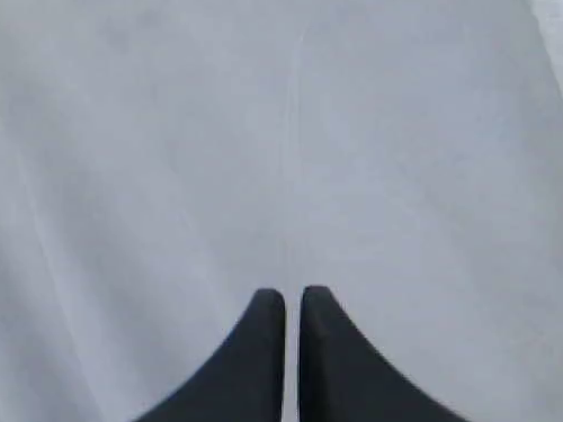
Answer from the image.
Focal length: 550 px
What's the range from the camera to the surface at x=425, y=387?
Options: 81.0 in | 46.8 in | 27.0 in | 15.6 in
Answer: 27.0 in
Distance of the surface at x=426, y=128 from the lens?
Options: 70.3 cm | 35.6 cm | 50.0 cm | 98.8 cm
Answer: 70.3 cm
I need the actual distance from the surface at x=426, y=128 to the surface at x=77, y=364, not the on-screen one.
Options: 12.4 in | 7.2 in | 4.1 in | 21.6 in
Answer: 21.6 in
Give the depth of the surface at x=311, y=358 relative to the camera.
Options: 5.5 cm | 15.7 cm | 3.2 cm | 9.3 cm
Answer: 9.3 cm
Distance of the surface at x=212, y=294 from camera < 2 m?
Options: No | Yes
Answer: Yes
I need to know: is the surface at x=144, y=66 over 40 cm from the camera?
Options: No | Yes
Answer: Yes
